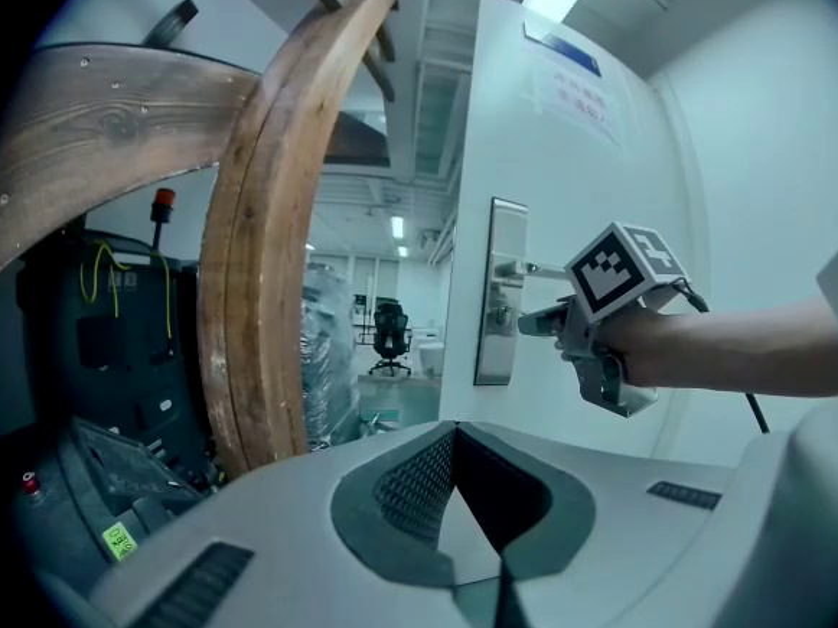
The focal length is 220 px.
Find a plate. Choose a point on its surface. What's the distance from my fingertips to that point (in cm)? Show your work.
Where the fingertips would meet: at (467, 418), depth ≈ 11.0 cm
Plate: at (504, 289), depth ≈ 35.8 cm
Forward = object depth - fingertip depth = 35.8 - 11.0 = 24.8 cm
Right of the fingertips ≈ 7.8 cm
Down from the fingertips ≈ -10.1 cm
Distance = sqrt(forward^2 + right^2 + down^2) = sqrt(24.8^2 + 7.8^2 + (-10.1)^2) = 27.9 cm
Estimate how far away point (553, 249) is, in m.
0.382
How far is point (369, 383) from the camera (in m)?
2.329
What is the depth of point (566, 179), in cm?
37.6
